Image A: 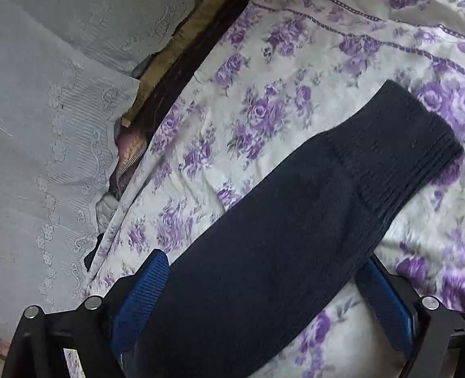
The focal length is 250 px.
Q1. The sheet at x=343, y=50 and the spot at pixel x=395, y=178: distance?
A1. Roughly 12.6 centimeters

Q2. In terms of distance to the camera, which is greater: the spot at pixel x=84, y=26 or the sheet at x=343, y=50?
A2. The spot at pixel x=84, y=26

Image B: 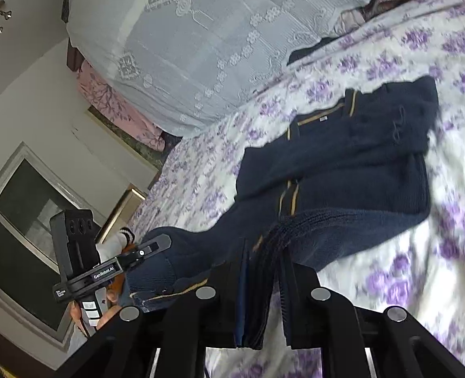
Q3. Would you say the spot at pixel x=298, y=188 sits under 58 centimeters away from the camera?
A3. Yes

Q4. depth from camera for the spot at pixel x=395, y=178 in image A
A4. Roughly 9.5 centimeters

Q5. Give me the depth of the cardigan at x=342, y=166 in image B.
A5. Roughly 26.1 centimeters

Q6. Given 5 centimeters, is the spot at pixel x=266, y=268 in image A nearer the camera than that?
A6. No

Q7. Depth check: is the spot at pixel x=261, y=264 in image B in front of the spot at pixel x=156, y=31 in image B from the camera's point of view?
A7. Yes

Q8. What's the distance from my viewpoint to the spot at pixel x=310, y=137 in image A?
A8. Roughly 15.9 centimeters

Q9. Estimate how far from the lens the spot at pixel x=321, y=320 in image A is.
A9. Roughly 9.8 centimeters

